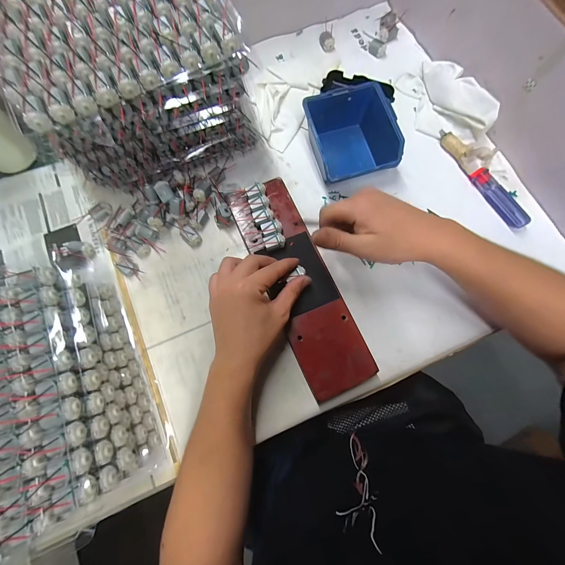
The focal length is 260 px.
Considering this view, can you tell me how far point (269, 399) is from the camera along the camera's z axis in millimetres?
330

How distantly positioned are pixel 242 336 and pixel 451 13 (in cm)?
55.8

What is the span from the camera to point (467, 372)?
1028 millimetres

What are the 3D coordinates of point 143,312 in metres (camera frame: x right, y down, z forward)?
(-0.188, 0.041, 0.355)

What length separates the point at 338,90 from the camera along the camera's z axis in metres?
0.366

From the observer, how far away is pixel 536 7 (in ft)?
1.003

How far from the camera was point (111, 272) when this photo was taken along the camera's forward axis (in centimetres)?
37.0

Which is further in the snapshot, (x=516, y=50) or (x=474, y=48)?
(x=474, y=48)

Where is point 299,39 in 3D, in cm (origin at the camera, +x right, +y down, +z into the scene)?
(2.9, -42.5, 45.9)

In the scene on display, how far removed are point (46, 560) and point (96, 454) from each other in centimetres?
21.4

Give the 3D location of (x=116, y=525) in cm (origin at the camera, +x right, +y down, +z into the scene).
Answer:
(-24.4, 35.7, 38.5)

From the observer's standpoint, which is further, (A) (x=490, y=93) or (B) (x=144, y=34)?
(A) (x=490, y=93)

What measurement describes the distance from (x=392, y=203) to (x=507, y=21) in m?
0.315

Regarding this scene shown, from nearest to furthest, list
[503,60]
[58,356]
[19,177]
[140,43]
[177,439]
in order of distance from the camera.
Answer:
[58,356] < [140,43] < [177,439] < [503,60] < [19,177]

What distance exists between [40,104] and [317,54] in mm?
422

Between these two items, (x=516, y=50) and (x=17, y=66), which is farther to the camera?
(x=516, y=50)

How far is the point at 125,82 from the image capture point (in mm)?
253

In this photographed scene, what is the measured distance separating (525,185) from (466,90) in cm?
16.8

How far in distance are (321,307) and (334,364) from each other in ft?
0.231

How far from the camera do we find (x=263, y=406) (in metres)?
0.328

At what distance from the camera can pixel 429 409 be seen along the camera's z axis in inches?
14.98

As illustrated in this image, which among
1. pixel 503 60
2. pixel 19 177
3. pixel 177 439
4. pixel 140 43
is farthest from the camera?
pixel 19 177

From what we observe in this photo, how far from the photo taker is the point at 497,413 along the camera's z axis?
0.968m
